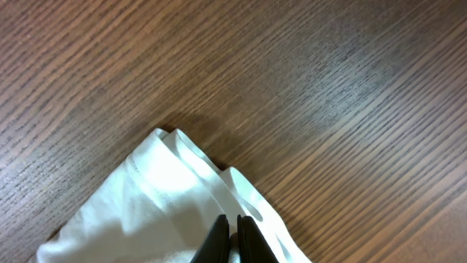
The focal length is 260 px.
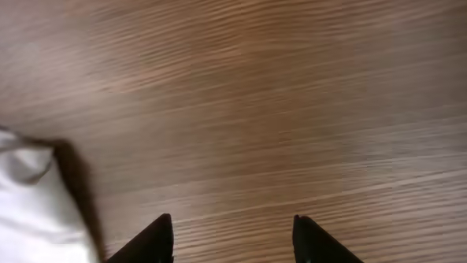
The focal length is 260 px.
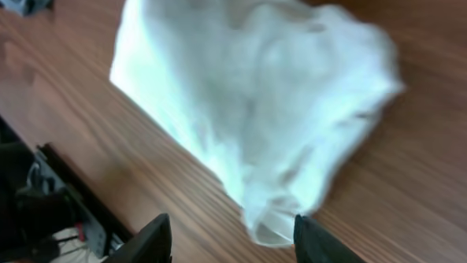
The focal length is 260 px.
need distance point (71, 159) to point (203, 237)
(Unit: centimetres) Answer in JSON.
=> {"estimate_cm": 29.6}
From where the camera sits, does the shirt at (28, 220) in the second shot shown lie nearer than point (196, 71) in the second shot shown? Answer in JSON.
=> {"estimate": false}
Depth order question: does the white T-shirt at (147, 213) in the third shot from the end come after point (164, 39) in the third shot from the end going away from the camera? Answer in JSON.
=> {"estimate": true}
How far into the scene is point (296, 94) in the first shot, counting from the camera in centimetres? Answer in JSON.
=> {"estimate_cm": 15.8}
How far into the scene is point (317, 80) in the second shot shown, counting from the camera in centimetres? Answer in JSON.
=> {"estimate_cm": 18.4}
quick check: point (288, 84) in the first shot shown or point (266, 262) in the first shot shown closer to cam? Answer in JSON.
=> {"estimate": "point (266, 262) in the first shot shown"}
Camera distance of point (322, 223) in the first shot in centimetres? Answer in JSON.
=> {"estimate_cm": 19.7}
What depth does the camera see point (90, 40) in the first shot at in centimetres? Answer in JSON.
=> {"estimate_cm": 12.7}
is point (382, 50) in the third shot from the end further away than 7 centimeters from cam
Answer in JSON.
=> {"estimate": true}
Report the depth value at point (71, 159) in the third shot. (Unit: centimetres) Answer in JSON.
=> {"estimate_cm": 44.7}
